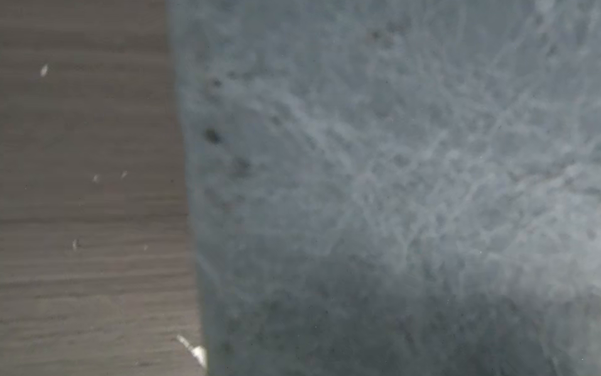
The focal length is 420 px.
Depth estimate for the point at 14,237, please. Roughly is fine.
It's 21 centimeters away.
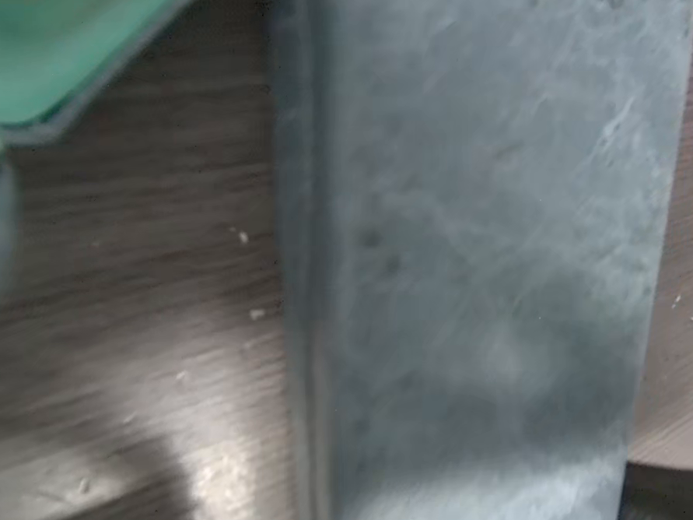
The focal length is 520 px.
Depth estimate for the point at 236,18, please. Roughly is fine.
It's 10 centimeters away.
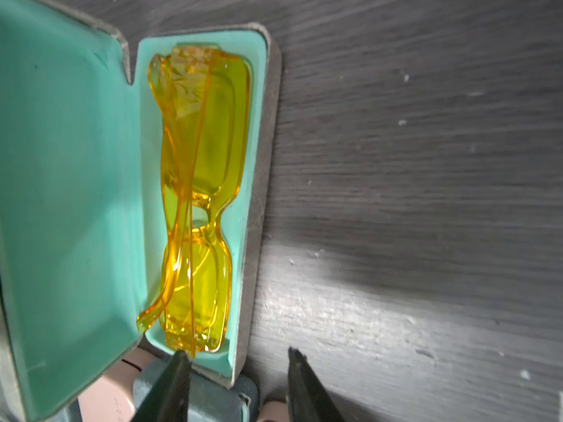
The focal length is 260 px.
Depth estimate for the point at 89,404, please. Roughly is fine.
It's 16 centimeters away.
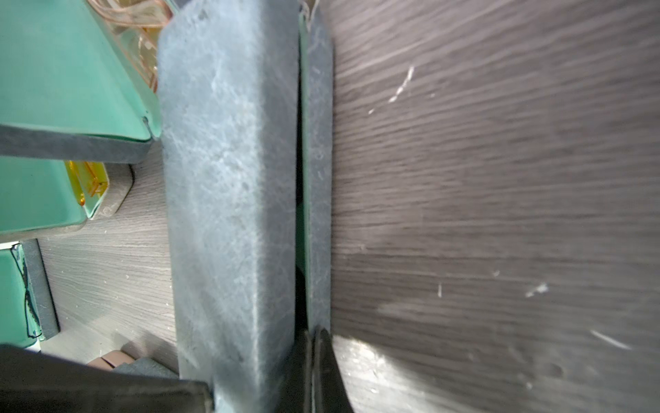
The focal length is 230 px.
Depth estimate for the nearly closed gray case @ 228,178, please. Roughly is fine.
It's 8 centimeters away.
